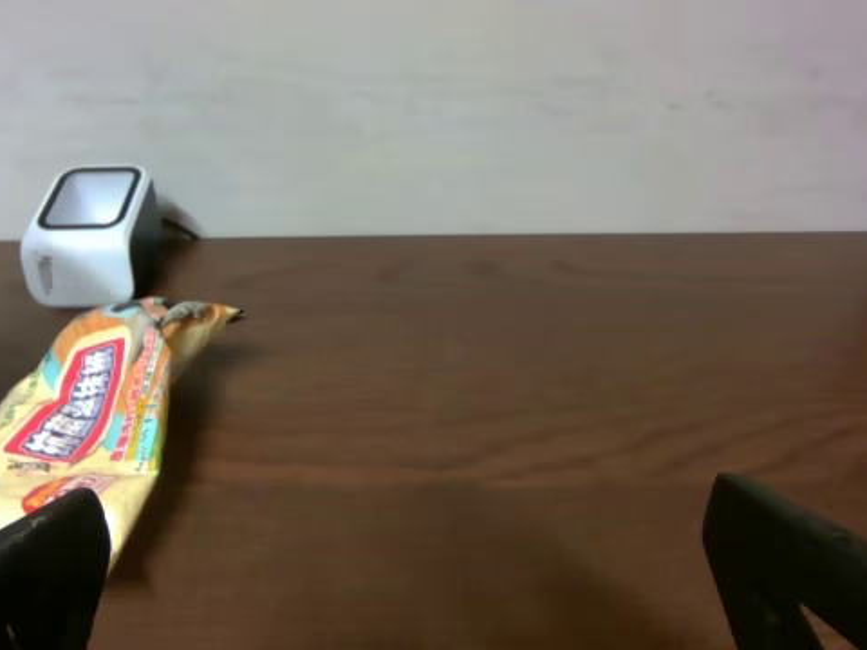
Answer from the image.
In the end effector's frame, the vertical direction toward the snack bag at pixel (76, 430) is down.
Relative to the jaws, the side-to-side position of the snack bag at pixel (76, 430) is 16.9 cm to the left.
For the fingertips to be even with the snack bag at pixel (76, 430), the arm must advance 18.4 cm.
